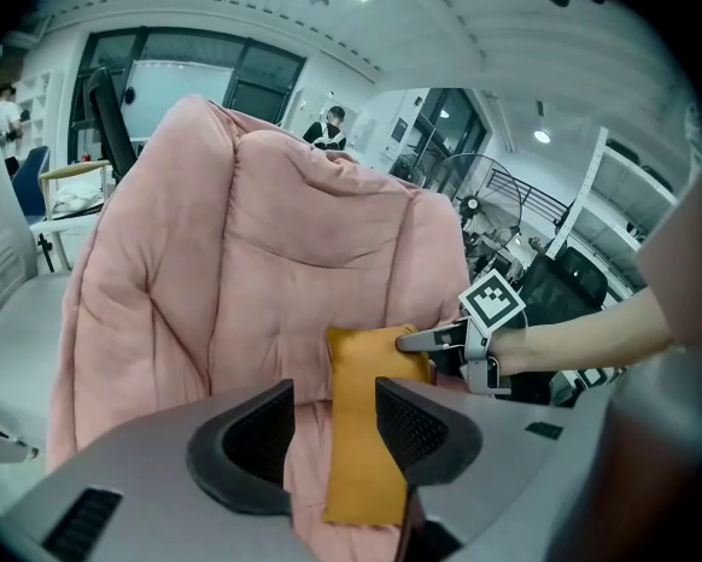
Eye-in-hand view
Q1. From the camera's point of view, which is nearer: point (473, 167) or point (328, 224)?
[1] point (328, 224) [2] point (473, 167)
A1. [1] point (328, 224)

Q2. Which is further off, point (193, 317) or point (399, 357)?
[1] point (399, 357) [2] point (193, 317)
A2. [1] point (399, 357)

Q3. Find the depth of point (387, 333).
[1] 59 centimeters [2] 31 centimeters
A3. [2] 31 centimeters

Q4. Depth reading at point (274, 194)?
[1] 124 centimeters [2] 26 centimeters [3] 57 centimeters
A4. [2] 26 centimeters

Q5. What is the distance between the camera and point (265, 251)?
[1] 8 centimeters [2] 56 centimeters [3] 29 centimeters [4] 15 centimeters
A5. [3] 29 centimeters

